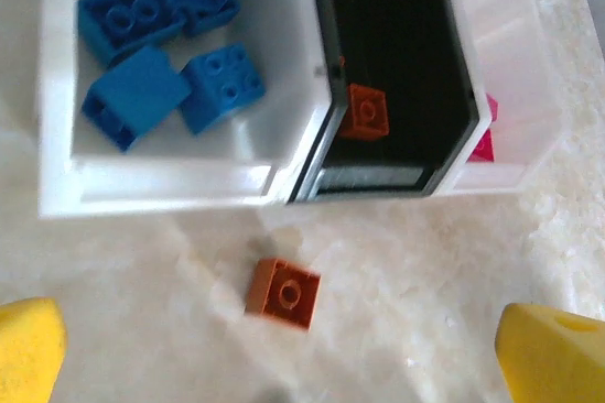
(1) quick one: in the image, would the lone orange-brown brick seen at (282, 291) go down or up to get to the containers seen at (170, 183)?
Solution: up
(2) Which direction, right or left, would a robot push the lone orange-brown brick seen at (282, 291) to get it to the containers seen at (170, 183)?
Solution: left
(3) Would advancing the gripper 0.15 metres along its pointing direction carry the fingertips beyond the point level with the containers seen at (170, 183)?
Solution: yes
